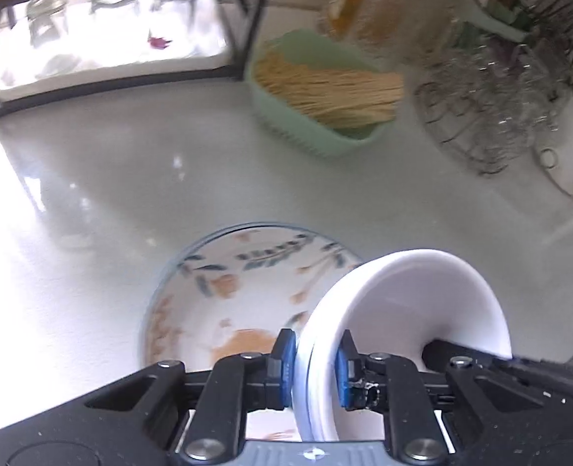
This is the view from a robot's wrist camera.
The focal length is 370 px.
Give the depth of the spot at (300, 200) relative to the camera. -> about 13.9 inches
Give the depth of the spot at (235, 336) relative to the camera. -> about 10.1 inches
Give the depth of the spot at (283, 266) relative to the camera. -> about 11.2 inches
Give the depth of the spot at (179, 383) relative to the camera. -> about 3.5 inches
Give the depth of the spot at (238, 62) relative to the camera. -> about 14.9 inches
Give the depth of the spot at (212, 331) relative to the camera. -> about 10.1 inches
